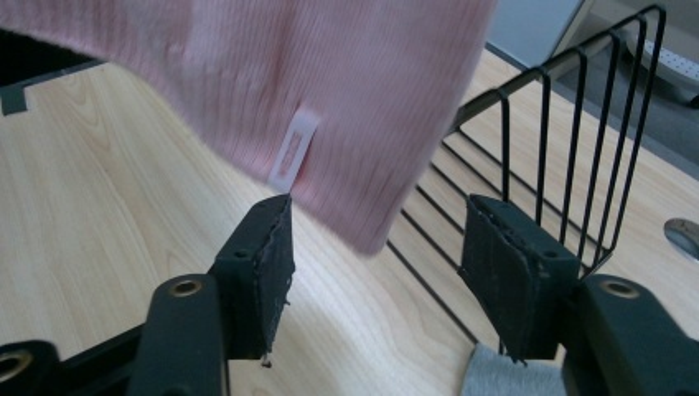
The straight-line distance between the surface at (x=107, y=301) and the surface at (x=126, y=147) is 0.158 metres.
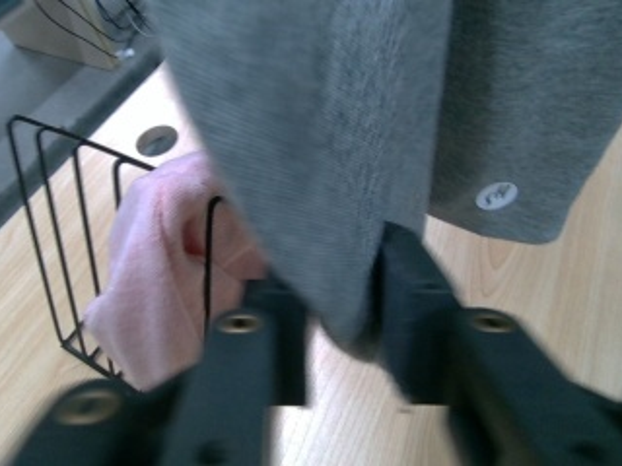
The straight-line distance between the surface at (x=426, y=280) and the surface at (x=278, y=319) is 0.029 metres.
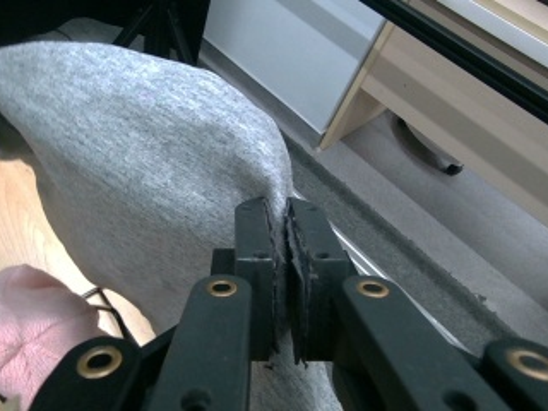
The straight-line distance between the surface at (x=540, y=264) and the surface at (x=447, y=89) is 0.860 metres.
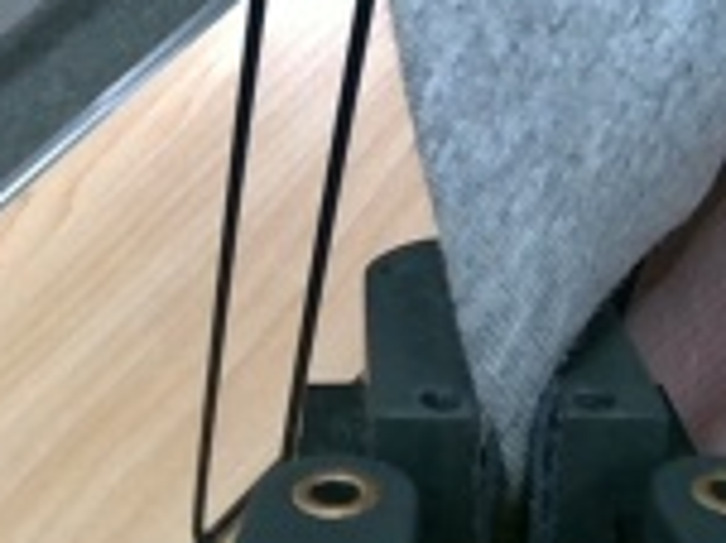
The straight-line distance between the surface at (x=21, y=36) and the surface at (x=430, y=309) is 1.368 metres.
